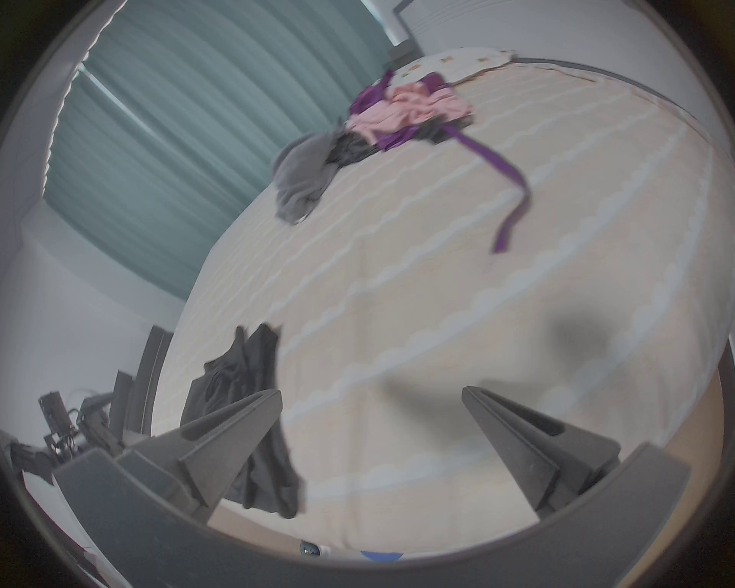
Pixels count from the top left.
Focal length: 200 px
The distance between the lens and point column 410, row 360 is 5.4 inches.
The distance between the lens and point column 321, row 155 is 15.3 inches.
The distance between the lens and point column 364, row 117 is 12.9 inches.
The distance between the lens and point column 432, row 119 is 10.2 inches.
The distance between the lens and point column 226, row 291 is 18.3 inches.
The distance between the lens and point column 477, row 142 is 8.2 inches.
